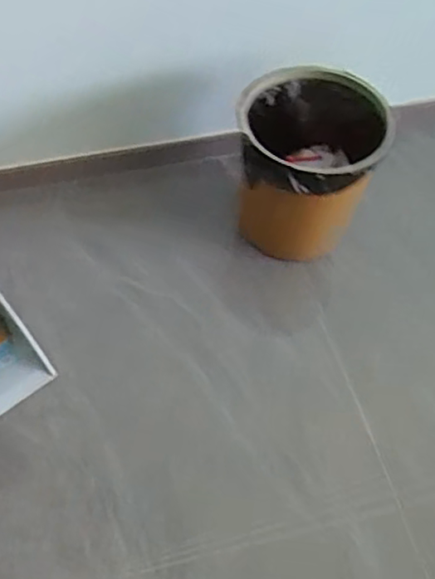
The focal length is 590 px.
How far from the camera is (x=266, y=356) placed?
3.517ft

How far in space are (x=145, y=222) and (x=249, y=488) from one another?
58.1 centimetres

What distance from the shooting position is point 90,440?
990mm

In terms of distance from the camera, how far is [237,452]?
38.81 inches

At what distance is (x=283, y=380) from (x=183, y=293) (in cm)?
25.6

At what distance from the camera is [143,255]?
3.923 feet

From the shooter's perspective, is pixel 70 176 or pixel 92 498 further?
pixel 70 176

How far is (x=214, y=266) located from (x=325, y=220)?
0.798 feet

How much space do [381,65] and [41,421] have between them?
3.409 feet

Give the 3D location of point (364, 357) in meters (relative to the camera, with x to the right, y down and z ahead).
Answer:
(0.260, 0.120, 1.063)

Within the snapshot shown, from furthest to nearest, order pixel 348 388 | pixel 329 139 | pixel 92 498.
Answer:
pixel 329 139 > pixel 348 388 > pixel 92 498

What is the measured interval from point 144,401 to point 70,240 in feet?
1.23

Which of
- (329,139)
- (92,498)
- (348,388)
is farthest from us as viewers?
(329,139)

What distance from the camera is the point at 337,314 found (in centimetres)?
111.4

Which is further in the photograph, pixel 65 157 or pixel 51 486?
pixel 65 157

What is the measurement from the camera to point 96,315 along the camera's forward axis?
109.8 centimetres

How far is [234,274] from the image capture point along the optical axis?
1182 millimetres

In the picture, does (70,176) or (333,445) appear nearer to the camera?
(333,445)

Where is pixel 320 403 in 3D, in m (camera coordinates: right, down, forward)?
(0.177, 0.196, 1.027)

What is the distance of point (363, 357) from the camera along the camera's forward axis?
1.06 meters

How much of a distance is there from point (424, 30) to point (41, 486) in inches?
44.36

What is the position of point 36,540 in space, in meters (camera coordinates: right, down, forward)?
(-0.278, 0.386, 0.903)

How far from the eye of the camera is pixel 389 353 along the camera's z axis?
1070mm
